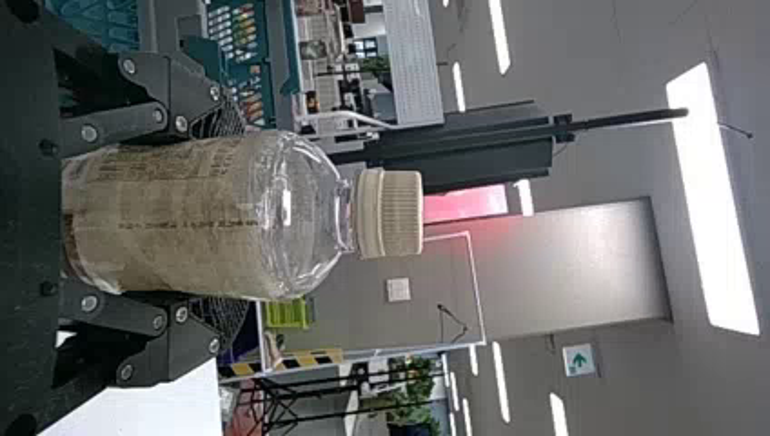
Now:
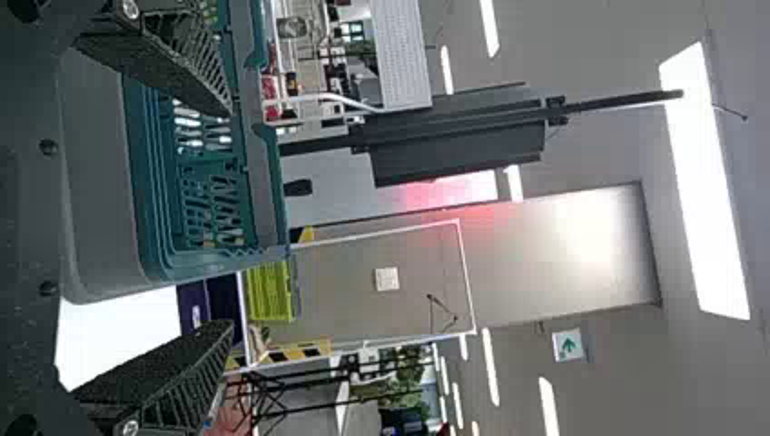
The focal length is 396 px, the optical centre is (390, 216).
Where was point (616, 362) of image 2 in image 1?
[627, 377]
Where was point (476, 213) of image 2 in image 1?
[486, 226]
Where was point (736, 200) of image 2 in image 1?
[743, 216]
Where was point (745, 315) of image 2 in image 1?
[754, 330]
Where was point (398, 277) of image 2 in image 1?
[409, 287]
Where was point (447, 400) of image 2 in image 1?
[457, 416]
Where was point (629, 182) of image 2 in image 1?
[637, 197]
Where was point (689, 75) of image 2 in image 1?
[694, 94]
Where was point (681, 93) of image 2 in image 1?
[686, 111]
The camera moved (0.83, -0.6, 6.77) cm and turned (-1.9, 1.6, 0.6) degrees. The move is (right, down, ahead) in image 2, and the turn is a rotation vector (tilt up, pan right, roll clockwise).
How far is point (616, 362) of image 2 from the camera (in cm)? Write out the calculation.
In image 1: (627, 377)
Lens distortion: small
Without the rotation = (627, 377) rotated by (1.9, -1.6, -0.6) degrees = (611, 357)
Disparity in x = 611 - 616 = -5 px, too small to triangulate
Estimated depth ≈ 274.8 cm
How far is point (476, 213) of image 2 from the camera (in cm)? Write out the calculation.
In image 1: (486, 226)
Lens distortion: small
Without the rotation = (486, 226) rotated by (1.9, -1.6, -0.6) degrees = (474, 212)
Disparity in x = 474 - 476 = -2 px, too small to triangulate
Estimated depth ≈ 227.1 cm
